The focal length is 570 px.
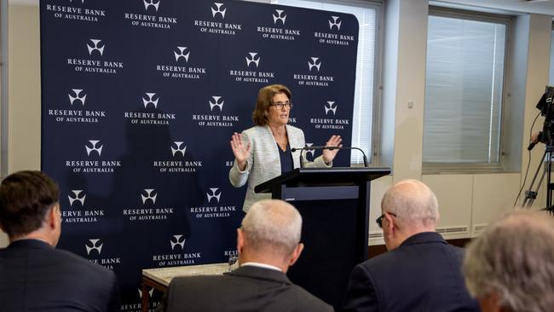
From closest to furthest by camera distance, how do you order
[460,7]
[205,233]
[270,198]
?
[270,198]
[205,233]
[460,7]

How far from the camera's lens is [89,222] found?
3.63 metres

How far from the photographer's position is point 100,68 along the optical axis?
364 centimetres

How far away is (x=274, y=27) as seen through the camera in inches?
165

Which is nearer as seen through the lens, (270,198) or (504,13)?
(270,198)

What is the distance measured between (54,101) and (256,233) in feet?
7.99

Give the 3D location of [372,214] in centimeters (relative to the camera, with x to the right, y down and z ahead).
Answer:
(93, 57, 555)

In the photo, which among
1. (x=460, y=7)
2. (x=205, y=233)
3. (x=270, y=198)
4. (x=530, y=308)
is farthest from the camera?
(x=460, y=7)

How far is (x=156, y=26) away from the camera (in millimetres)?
3801

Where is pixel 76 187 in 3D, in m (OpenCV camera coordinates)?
(-1.27, 0.20, 3.58)

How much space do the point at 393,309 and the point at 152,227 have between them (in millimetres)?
2464

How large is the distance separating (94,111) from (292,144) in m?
1.29

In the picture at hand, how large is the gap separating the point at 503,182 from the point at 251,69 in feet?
12.0

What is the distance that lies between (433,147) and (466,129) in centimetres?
52

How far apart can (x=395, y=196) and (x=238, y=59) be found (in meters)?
2.40

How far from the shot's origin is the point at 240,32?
13.4ft

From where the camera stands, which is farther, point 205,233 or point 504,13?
point 504,13

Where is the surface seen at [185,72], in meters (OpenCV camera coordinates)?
(-0.63, -0.57, 3.90)

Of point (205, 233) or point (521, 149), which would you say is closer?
point (205, 233)

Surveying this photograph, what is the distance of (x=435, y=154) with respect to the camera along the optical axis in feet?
20.3

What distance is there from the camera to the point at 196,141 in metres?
3.94

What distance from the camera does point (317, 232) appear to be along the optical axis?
8.50 feet

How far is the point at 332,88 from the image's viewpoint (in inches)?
174
